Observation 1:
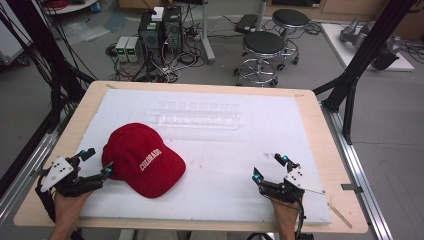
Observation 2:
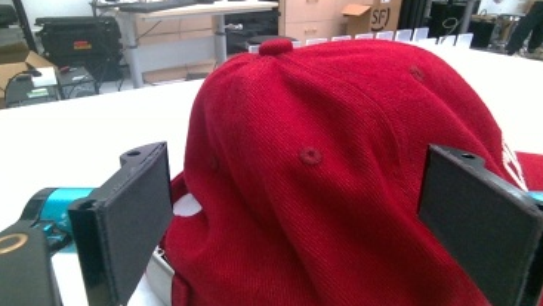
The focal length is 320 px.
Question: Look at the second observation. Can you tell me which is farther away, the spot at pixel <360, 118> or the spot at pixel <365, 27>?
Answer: spot at pixel <365, 27>

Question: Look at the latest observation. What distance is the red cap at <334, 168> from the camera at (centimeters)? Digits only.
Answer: 10.8

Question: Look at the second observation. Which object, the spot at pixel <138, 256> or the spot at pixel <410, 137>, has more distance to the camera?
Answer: spot at pixel <410, 137>

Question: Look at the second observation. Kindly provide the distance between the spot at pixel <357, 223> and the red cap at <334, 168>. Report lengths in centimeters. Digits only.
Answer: 2.0

